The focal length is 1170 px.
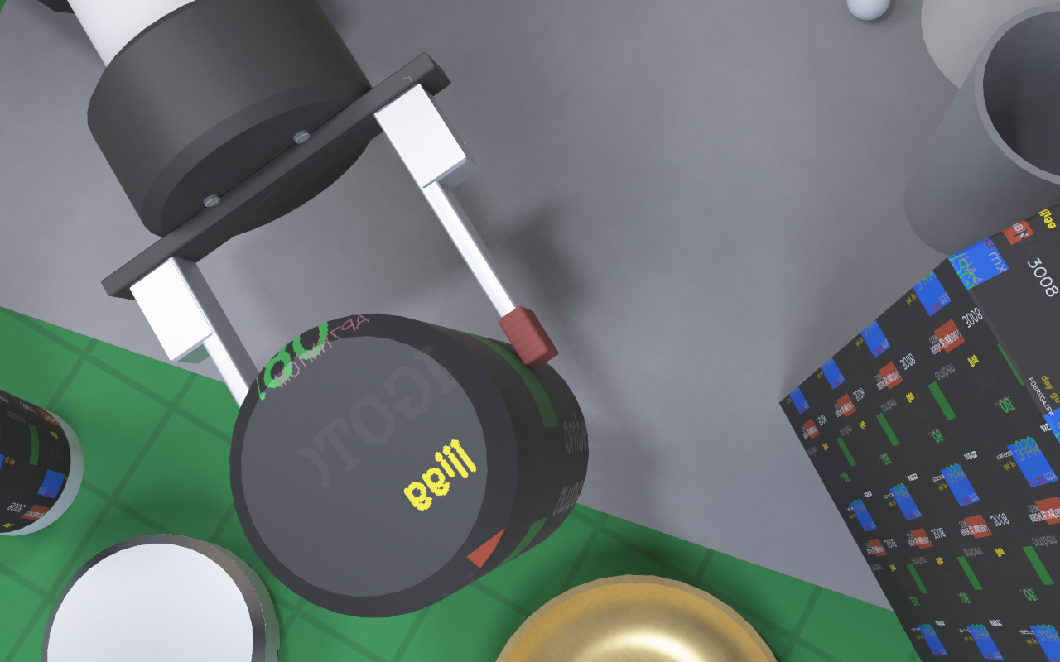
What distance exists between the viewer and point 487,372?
0.927 feet

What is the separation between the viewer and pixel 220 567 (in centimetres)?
44.9

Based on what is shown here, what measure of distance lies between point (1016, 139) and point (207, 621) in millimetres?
383

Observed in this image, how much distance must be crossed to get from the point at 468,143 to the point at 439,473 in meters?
0.277

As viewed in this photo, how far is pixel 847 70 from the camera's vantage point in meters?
0.537

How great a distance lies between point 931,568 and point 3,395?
34.3cm

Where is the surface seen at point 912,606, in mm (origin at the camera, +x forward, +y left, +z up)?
(454, -148, -107)

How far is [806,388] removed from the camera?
45.6 centimetres

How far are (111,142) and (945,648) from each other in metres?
0.341

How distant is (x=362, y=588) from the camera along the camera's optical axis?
11.00 inches

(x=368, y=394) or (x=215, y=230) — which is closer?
(x=368, y=394)

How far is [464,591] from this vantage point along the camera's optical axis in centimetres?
48.1

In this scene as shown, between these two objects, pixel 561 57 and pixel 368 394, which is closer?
pixel 368 394

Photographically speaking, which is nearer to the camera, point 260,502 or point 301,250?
point 260,502

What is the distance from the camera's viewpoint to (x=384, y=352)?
0.282 meters

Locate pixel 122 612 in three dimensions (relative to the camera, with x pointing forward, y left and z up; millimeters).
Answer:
(445, 154, -107)

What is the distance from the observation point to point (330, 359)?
0.285 m

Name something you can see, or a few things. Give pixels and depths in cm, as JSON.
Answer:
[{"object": "cup", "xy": [970, 153], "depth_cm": 42.9}]
